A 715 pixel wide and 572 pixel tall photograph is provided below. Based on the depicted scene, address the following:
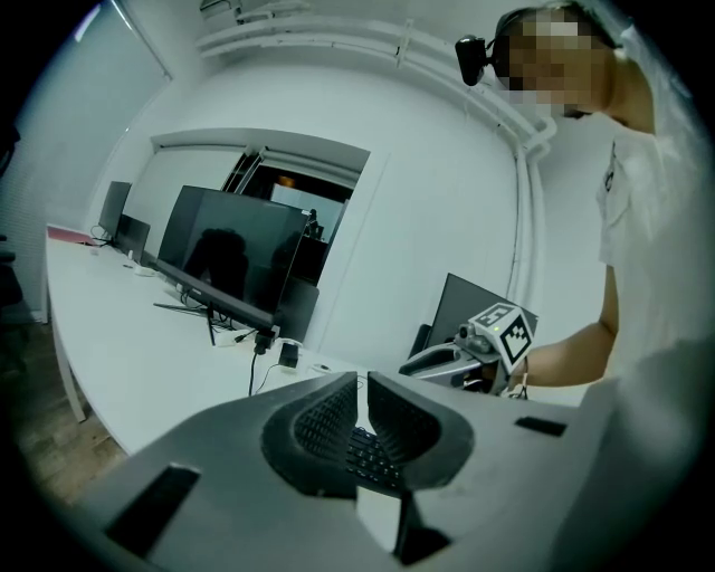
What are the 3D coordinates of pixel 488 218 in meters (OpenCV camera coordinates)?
(0.817, -0.421, 0.857)

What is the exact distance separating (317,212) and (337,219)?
167 millimetres

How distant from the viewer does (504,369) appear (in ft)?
0.54

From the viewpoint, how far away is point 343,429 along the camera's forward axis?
8.6 centimetres

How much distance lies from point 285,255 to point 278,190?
853mm

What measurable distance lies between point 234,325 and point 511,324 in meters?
0.85

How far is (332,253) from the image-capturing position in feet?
2.41

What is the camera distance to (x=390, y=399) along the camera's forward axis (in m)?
0.09

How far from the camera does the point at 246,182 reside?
893 mm

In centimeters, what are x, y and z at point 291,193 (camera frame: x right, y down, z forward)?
(-45.1, -61.8, 100.8)

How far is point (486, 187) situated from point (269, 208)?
127.2 centimetres

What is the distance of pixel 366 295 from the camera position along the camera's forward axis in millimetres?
761

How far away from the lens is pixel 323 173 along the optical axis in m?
0.95

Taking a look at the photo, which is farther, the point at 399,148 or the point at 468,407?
the point at 399,148

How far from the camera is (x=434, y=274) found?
0.80 meters

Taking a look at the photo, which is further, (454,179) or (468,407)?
(454,179)

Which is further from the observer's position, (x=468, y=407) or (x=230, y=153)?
(x=230, y=153)
